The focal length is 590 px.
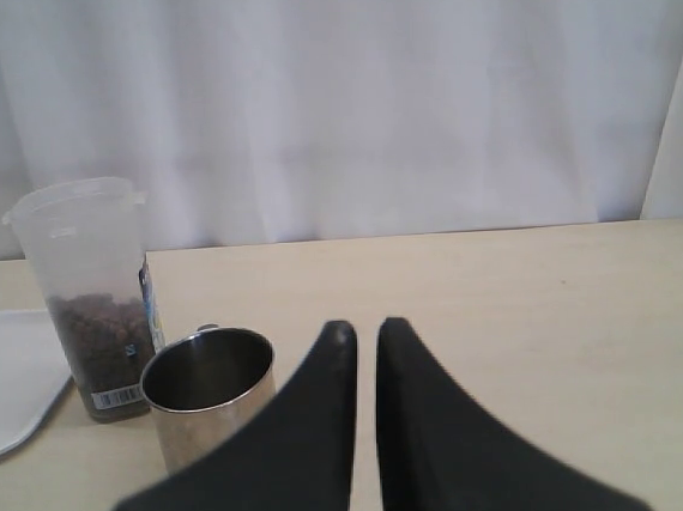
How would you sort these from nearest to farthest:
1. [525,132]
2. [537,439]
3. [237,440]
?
[237,440] → [537,439] → [525,132]

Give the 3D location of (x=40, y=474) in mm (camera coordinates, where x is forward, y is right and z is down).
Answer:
(422, -208, 151)

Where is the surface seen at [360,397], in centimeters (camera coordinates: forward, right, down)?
(46.6, 1.4, 11.1)

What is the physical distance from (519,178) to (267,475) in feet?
2.20

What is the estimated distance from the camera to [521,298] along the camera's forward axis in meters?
0.58

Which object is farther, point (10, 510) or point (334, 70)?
point (334, 70)

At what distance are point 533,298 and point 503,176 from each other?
0.571 feet

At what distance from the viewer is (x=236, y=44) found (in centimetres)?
61.4

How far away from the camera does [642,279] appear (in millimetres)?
592

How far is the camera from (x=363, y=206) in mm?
711

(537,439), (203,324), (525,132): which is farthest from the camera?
(525,132)

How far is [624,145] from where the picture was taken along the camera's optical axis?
2.180ft

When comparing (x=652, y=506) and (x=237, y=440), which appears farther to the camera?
(x=652, y=506)

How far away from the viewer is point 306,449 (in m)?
0.07

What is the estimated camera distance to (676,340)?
497 mm

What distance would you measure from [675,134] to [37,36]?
69.7cm

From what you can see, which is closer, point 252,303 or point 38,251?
point 38,251

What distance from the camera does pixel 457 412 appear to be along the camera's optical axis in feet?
0.27

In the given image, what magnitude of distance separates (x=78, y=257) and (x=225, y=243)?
34.4cm

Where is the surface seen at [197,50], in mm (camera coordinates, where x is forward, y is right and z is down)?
(619, -152, -217)

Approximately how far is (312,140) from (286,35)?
118mm

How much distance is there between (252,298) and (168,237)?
0.606ft

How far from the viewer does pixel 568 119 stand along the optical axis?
650mm
